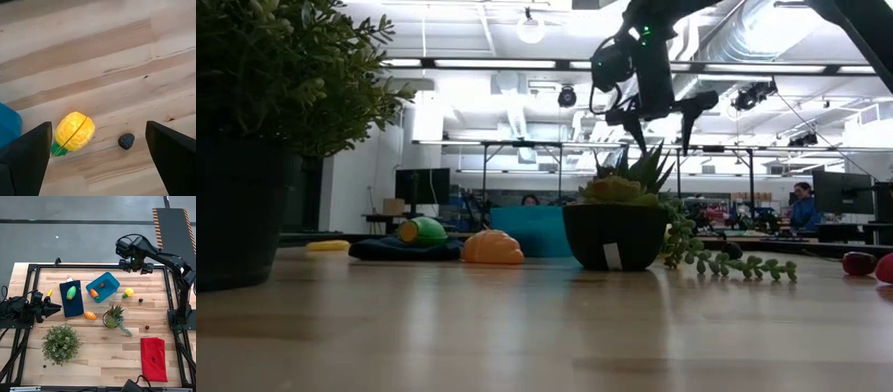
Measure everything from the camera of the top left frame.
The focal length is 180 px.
**Question:** Along the hand's up/down axis, how far is the lemon at (74, 130) from the gripper's pointing line in cm?
**Answer:** down by 6.6

**Question:** how far in front of the tool tip is the lemon at (74, 130), along the approach
[cm] Number only.
**Answer:** 10.6

**Question:** How far should the hand move laterally to line up with the lemon at (74, 130) in cm?
**Answer:** left by 2.4

